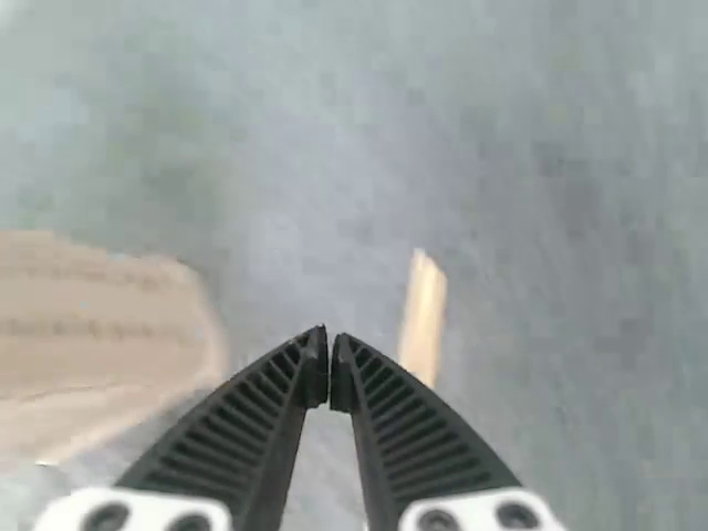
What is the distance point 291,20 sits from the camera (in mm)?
283

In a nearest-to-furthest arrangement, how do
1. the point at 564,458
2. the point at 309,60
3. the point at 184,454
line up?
the point at 184,454, the point at 564,458, the point at 309,60

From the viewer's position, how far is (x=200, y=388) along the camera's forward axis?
0.276 meters

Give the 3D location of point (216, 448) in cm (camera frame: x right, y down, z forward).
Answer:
(-2.4, 3.3, 8.9)

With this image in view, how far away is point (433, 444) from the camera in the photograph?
90mm

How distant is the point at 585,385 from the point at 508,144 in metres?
0.114

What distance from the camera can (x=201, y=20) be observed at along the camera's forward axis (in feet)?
0.998

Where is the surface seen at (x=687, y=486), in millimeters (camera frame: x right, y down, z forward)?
(136, 91, 201)

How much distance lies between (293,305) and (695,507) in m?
0.196

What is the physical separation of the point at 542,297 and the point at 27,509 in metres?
0.346

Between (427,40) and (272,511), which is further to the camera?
(427,40)

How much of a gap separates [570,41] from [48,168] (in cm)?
32.4

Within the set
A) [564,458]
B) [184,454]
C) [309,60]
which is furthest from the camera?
[309,60]

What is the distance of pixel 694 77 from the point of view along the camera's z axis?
213 mm

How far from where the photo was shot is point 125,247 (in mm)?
307

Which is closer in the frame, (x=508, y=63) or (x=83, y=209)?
(x=508, y=63)

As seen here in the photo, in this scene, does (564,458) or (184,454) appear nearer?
(184,454)

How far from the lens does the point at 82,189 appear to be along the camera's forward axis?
325 millimetres

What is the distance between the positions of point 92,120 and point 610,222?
1.017 feet

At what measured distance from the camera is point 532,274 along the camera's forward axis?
229 mm

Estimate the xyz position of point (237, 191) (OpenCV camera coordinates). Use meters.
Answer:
(-0.064, -0.039, 0.284)

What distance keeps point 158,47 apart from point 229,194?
0.111 m

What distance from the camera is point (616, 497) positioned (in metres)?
0.209
